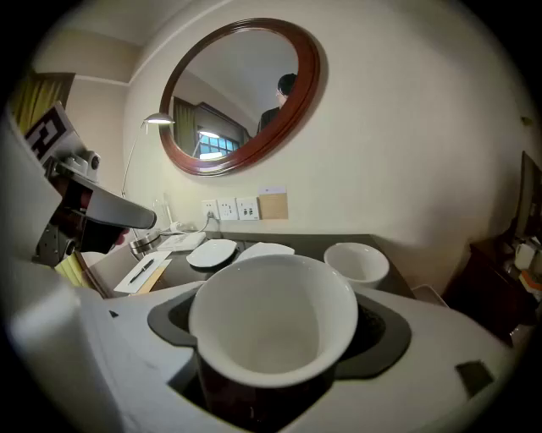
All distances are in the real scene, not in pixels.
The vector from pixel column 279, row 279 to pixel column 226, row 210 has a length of 0.46 m.
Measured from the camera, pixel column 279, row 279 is 0.10 m away.
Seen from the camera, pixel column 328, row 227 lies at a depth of 0.42 m.
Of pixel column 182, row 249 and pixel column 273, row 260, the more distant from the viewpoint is pixel column 182, row 249.
